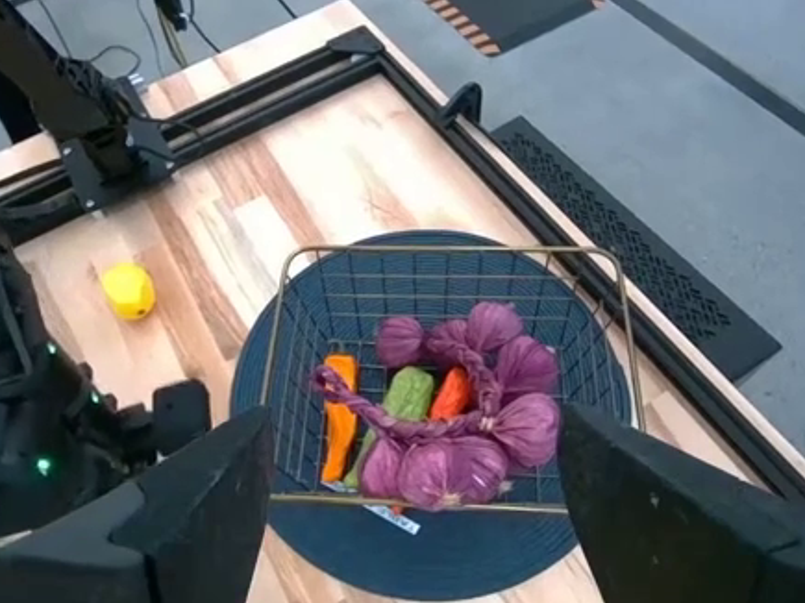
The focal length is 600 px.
Which direction, right or left, would a robot push the yellow toy fruit @ x=128, y=289 to get it to the small green vegetable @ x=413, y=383?
[A] left
[B] right
-> B
Is the yellow toy fruit @ x=128, y=289 less than 90 millimetres wide?
[A] No
[B] Yes
-> B
The yellow toy fruit @ x=128, y=289 stays where it is. Does the carrot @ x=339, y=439 need to be moved left or right to reach it?
[A] right
[B] left
-> B
in the photo, does the carrot have to go down or up to get to the yellow toy fruit @ x=128, y=289?
[A] up
[B] down
-> A
